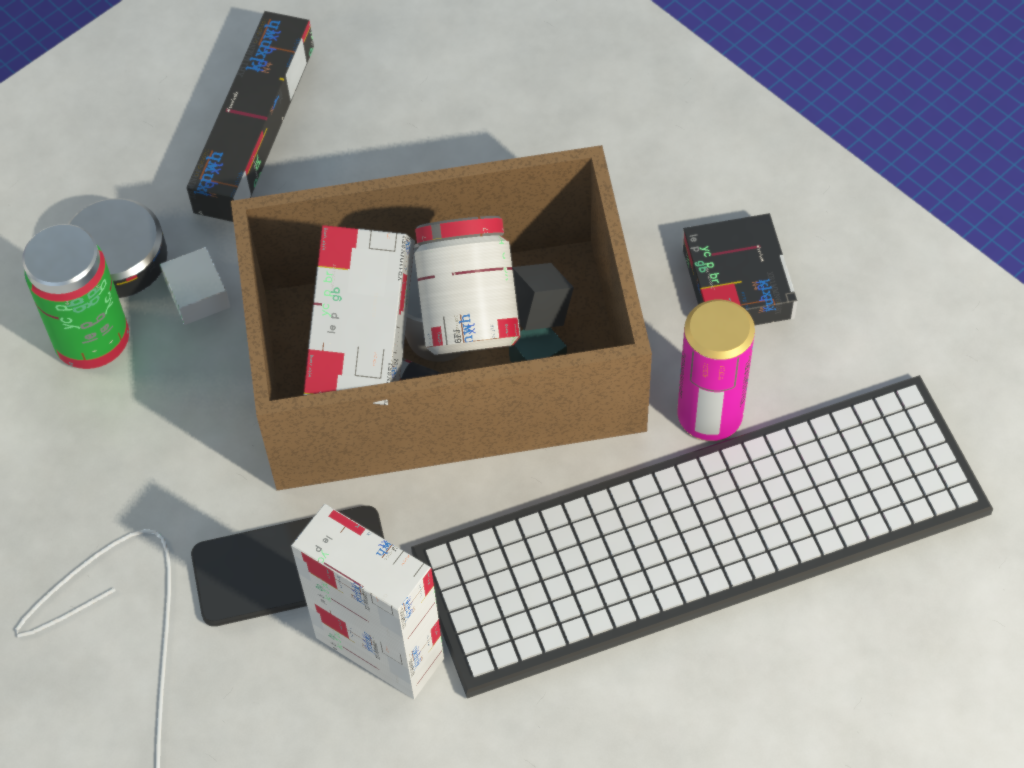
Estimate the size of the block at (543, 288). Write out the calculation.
Actual span ≈ 5.1 cm
Endpoints: (541, 264), (548, 327)
Span in pixels = √((548 - 541)² + (327 - 264)²) = 63 px
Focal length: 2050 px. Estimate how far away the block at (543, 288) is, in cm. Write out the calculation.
Depth = focal length · actual span / span in pixels = 2050 · 5.1 / 63 = 166.0 cm
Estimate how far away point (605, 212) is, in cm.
161.6
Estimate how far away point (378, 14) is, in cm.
188.3
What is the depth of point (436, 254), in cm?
154.9
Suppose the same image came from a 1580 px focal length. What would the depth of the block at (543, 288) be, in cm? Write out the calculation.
Depth = focal length · actual span / span in pixels = 1580 · 5.1 / 63 = 127.9 cm
